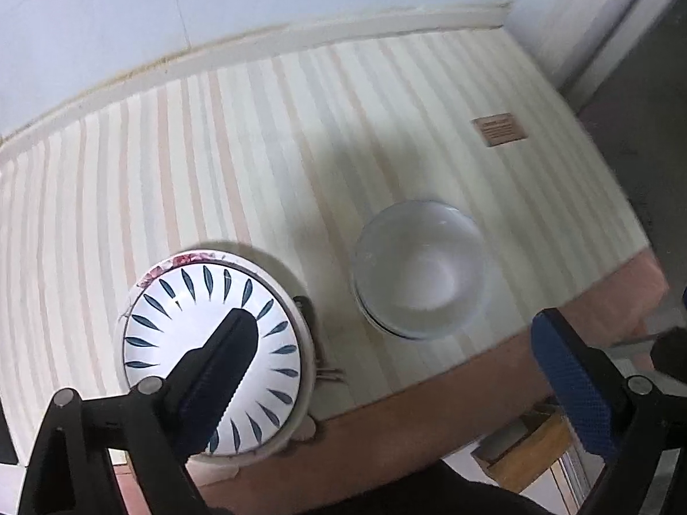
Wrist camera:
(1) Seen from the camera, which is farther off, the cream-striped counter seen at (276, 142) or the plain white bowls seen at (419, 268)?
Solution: The cream-striped counter
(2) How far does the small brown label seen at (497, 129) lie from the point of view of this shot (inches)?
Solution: Around 18.7 inches
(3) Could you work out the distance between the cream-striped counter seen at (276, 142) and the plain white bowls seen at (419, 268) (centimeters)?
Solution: Around 22.6 centimeters
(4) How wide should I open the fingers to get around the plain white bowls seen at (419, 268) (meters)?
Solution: Around 0.119 meters
